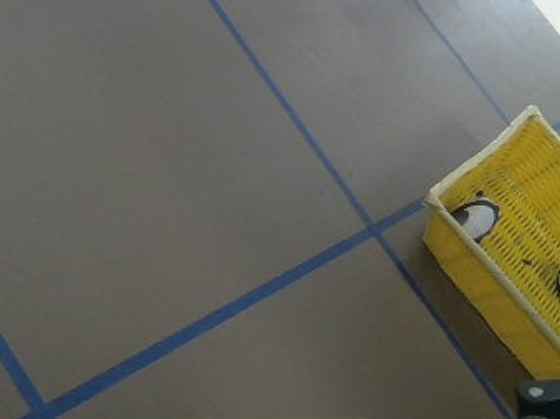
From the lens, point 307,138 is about seventy-five centimetres away.
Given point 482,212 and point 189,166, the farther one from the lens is point 482,212.
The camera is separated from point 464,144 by ninety-five centimetres.
